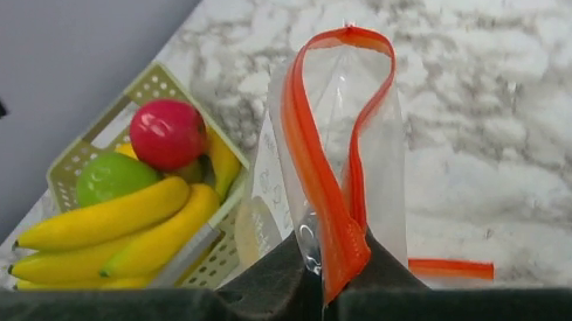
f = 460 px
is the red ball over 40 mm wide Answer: Yes
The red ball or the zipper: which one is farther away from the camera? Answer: The red ball
